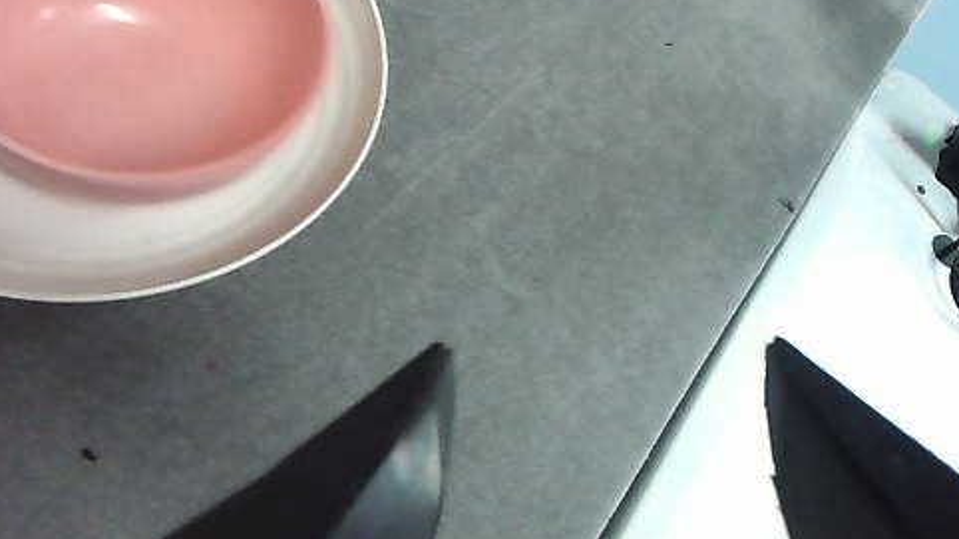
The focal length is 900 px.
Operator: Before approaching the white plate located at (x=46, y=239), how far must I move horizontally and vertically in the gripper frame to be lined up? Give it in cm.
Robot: left 17.9cm, then down 5.6cm
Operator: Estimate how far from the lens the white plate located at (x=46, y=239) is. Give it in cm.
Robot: ~28.7cm
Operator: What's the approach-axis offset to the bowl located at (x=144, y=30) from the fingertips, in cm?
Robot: ~22.9cm
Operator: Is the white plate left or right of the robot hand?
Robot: left
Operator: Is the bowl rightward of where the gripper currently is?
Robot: no
